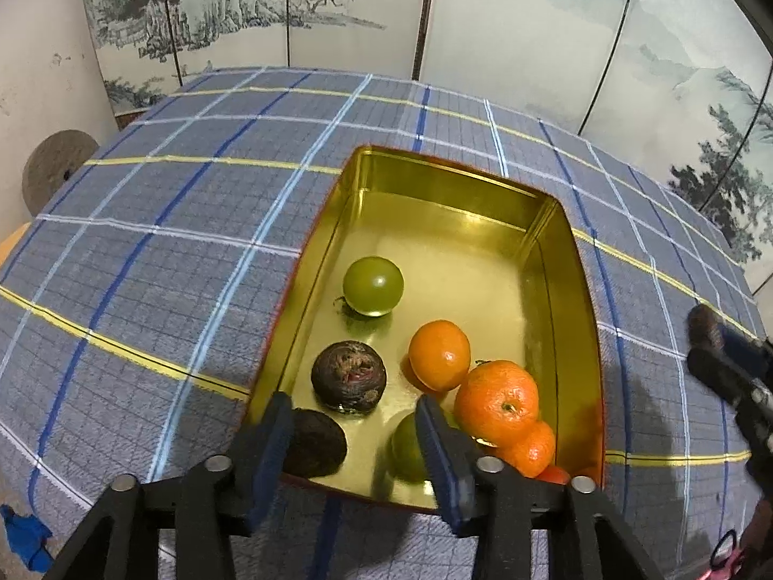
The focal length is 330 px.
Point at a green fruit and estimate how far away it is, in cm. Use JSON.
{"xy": [372, 286], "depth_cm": 18.6}
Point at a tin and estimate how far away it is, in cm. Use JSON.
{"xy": [553, 253], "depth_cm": 22.5}
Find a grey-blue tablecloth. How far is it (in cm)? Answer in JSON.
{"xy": [137, 253], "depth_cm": 23.1}
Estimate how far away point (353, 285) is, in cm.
18.8
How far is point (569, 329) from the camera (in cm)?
18.6
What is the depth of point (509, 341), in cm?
20.4
